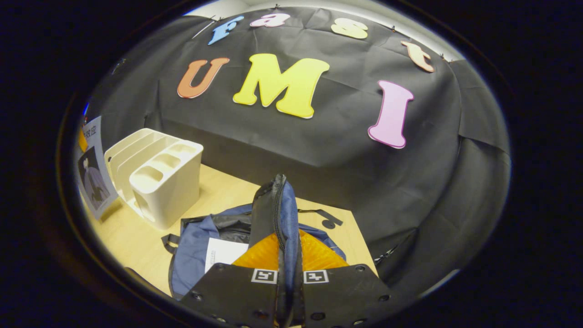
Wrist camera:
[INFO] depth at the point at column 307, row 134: 52 cm
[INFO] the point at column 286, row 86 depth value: 48 cm
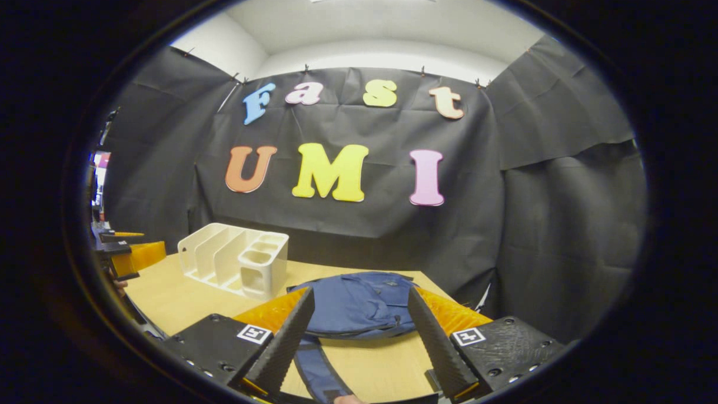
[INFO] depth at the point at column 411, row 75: 88 cm
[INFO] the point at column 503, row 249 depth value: 69 cm
